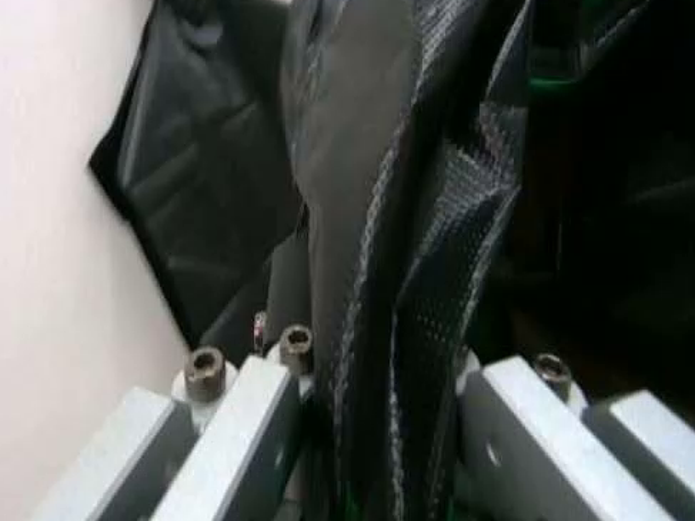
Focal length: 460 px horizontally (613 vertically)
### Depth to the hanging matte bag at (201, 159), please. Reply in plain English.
About 0.444 metres.

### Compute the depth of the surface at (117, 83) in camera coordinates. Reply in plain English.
The camera is 0.428 metres from the surface at (117, 83).

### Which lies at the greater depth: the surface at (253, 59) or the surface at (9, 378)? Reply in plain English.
The more distant is the surface at (253, 59).

